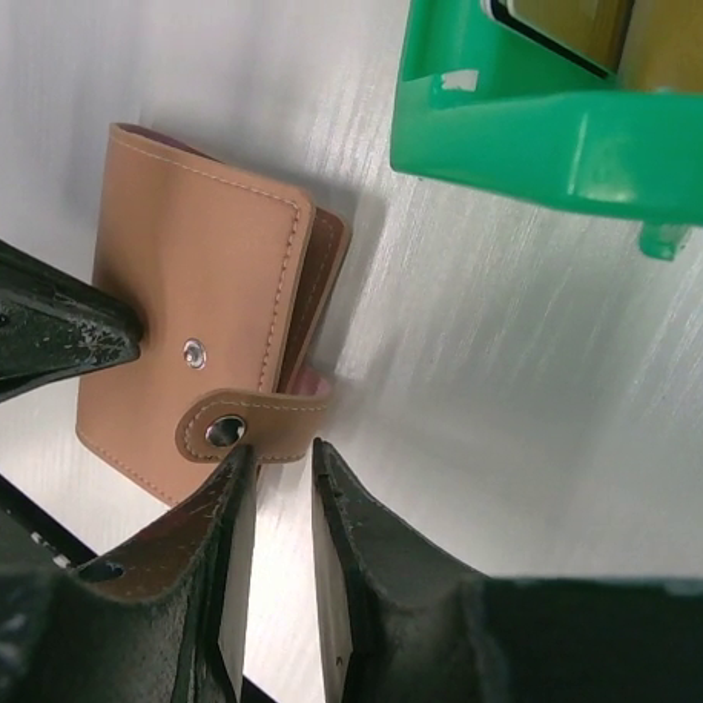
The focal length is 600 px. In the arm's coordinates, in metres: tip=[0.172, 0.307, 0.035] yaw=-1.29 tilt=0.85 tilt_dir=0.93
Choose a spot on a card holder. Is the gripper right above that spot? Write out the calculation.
Card holder: pixel (223, 254)
Going straight down, the gripper lands at: (319, 437)
Gap right in the image ≈ -0.022 m
Gap up in the image ≈ 0.048 m
Image right, in the arm's axes = (cos(yaw), sin(yaw)) = (cos(-1.29), sin(-1.29)) = (0.277, -0.961)
Image up, in the arm's axes = (-sin(yaw), cos(yaw)) = (0.961, 0.277)
Move = gap right × image right + gap up × image up = -0.022 × (0.277, -0.961) + 0.048 × (0.961, 0.277) = (0.040, 0.034) m
New position = tip + move = (0.172, 0.307) + (0.040, 0.034) = (0.212, 0.341) m
Distance to move = √(0.040² + 0.034²) = 0.052 m
Lined up (within 0.02 m)? 0.052 ≥ 0.02, so no
